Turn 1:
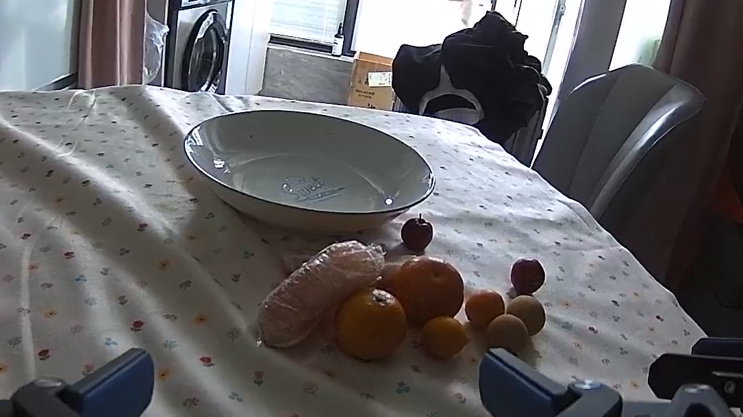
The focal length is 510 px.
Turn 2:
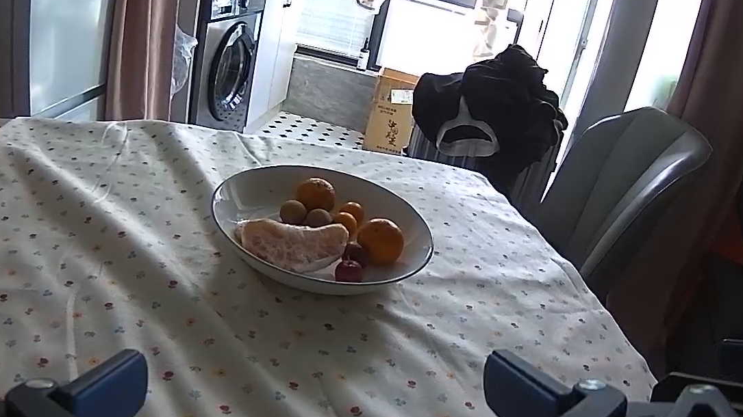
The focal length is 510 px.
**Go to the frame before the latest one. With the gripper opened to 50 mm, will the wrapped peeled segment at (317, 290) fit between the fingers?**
yes

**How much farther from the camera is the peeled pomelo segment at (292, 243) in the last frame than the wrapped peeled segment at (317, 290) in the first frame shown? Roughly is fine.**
154 mm

